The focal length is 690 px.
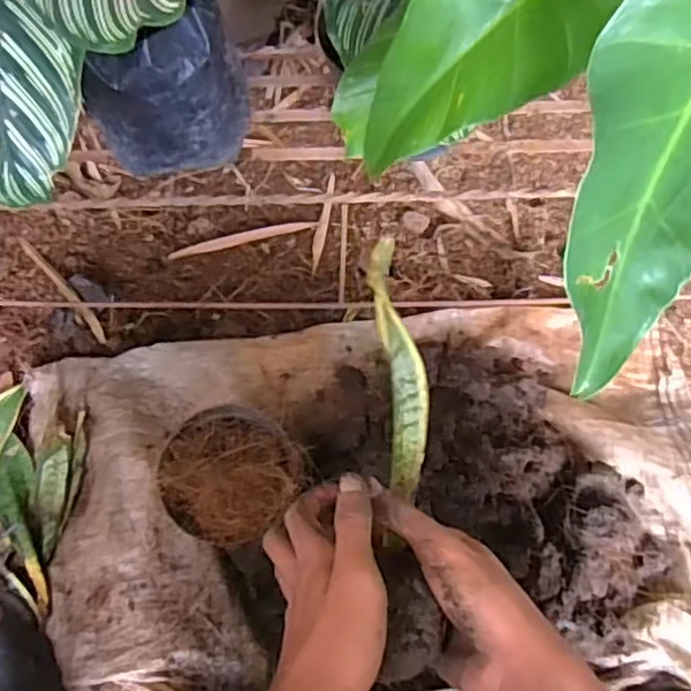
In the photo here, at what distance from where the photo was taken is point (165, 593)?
2.549ft

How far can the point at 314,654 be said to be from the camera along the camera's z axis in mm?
337

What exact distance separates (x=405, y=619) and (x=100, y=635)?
0.509 meters

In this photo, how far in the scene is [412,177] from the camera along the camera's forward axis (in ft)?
3.431

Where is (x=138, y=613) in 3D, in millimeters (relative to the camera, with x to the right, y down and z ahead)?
(-231, 299, 768)

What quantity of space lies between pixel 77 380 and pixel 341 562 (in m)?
0.627

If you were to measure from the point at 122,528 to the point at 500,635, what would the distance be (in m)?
0.546

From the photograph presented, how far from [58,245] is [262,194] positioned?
311 millimetres

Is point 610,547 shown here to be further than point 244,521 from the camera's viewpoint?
Yes

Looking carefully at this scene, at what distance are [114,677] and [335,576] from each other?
20.14 inches

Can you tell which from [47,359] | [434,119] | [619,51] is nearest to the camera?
[619,51]

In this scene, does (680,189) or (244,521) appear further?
(244,521)

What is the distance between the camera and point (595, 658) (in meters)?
0.746

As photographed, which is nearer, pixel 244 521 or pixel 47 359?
pixel 244 521

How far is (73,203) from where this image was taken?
1.029 meters

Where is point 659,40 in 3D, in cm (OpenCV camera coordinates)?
(14.1, -13.7, 31.6)

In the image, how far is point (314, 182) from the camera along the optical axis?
106.3cm

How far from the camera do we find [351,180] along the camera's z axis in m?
1.056

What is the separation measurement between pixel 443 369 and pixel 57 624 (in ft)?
1.770

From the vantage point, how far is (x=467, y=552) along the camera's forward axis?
383 mm

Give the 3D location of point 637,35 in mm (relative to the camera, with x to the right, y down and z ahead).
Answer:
(130, -138, 312)

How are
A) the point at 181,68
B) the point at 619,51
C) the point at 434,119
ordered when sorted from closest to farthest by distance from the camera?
1. the point at 619,51
2. the point at 434,119
3. the point at 181,68

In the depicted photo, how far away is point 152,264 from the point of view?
984 mm
